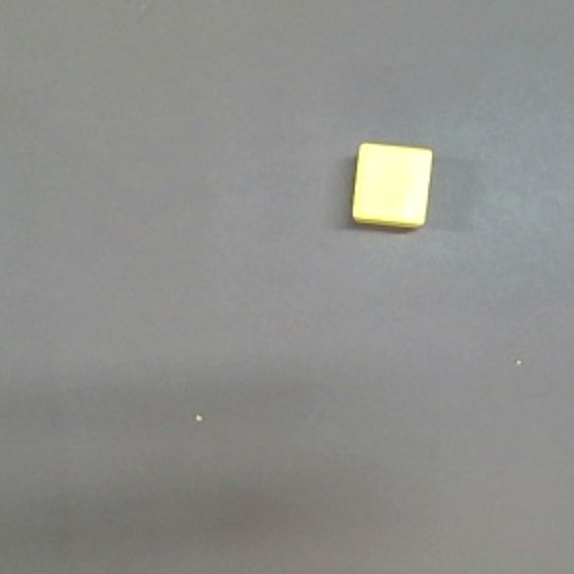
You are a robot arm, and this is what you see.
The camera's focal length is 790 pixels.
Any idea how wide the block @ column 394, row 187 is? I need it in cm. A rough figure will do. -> 5 centimeters
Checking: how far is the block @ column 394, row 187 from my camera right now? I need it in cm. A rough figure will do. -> 53 centimeters
